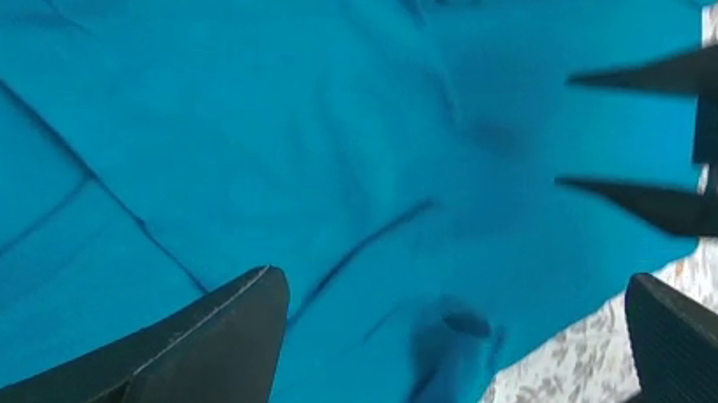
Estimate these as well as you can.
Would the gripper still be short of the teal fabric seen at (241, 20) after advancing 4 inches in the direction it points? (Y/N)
Y
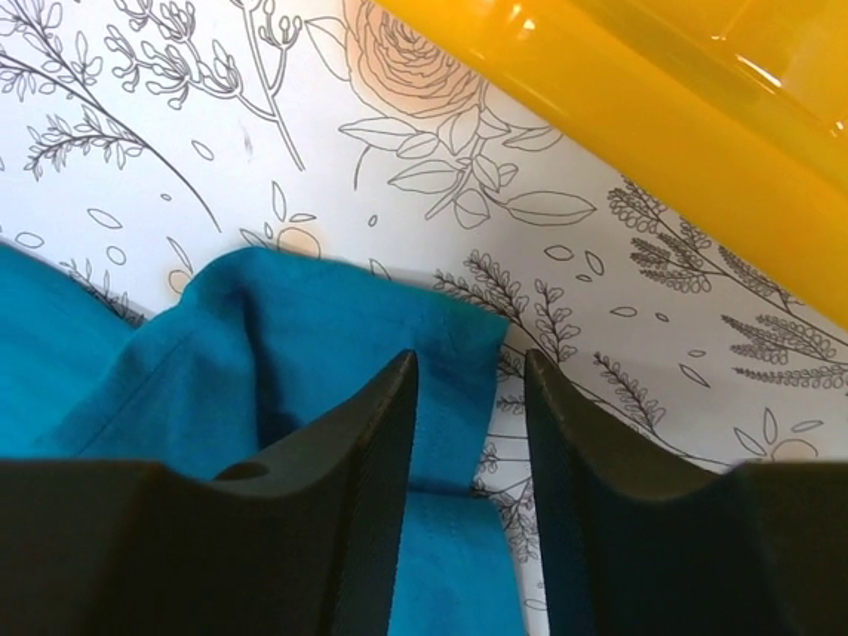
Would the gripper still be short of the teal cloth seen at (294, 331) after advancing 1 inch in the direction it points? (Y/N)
N
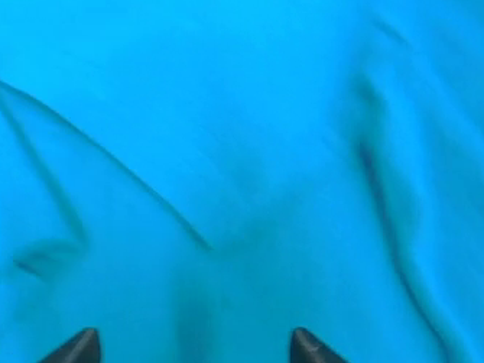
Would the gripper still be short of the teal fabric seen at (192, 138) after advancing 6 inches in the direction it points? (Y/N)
N
